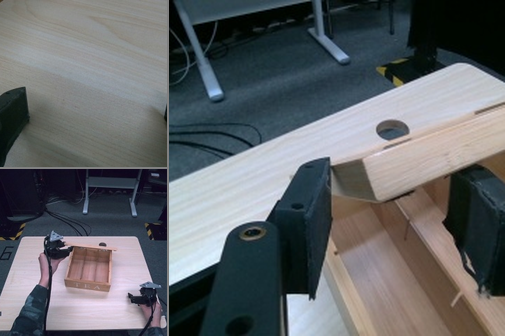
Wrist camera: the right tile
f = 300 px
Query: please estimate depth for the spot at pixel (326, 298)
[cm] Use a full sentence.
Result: From the lens, the spot at pixel (326, 298) is about 29.5 cm away.
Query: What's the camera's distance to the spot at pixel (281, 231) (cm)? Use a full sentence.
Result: The spot at pixel (281, 231) appears at a camera distance of 7.6 cm.
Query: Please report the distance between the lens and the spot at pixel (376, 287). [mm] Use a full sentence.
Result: The spot at pixel (376, 287) appears at a camera distance of 297 mm.
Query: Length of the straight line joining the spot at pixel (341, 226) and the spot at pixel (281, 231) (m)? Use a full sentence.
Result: Between the spot at pixel (341, 226) and the spot at pixel (281, 231), the distance is 0.277 m.
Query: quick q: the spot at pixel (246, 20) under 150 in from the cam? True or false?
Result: true
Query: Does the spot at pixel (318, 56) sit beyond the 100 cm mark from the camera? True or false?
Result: true
